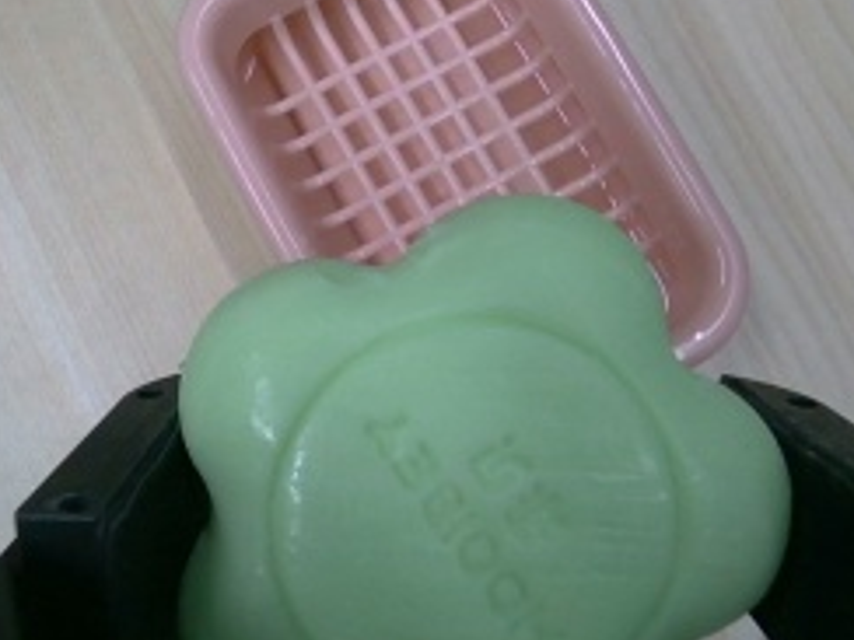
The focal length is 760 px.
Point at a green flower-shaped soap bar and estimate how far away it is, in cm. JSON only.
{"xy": [498, 491], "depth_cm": 6.7}
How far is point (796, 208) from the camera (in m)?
0.186
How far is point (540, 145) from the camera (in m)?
0.173
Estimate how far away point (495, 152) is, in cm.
17.4
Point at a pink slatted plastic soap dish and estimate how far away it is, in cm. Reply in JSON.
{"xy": [418, 82], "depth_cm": 17.2}
